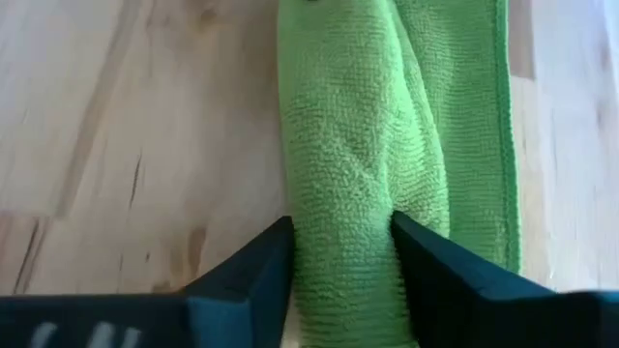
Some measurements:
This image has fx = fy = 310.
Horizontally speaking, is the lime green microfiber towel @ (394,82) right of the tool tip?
yes
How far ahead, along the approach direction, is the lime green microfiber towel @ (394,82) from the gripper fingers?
0.014m
